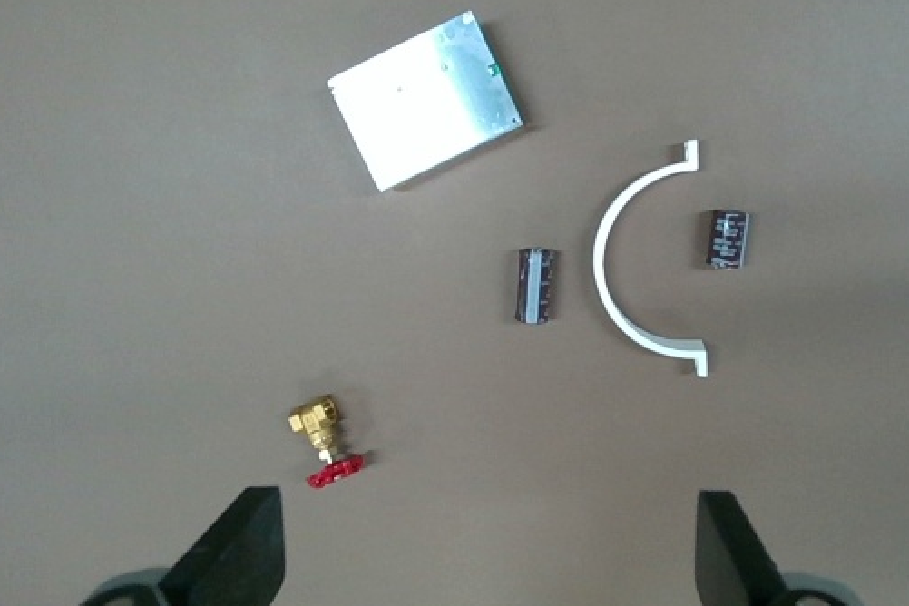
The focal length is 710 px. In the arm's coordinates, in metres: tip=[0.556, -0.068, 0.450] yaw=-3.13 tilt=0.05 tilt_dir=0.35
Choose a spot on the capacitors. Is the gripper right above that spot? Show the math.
Capacitors: pixel (536, 285)
Where the gripper would land: (544, 284)
Offset right in the picture ≈ -0.007 m
Offset up in the picture ≈ -0.001 m
Picture right, in the arm's axes = (cos(yaw), sin(yaw)) = (cos(-3.13), sin(-3.13)) = (-1.000, -0.012)
Picture up, in the arm's axes = (-sin(yaw), cos(yaw)) = (0.012, -1.000)
Move = offset right × picture right + offset up × picture up = -0.007 × (-1.000, -0.012) + (-0.001) × (0.012, -1.000) = (0.007, 0.001) m
Goal = tip + move = (0.556, -0.068) + (0.007, 0.001) = (0.563, -0.067) m
Distance to move = √(0.007² + 0.001²) = 0.007 m
Lined up (within 0.02 m)? 0.007 < 0.02, so yes
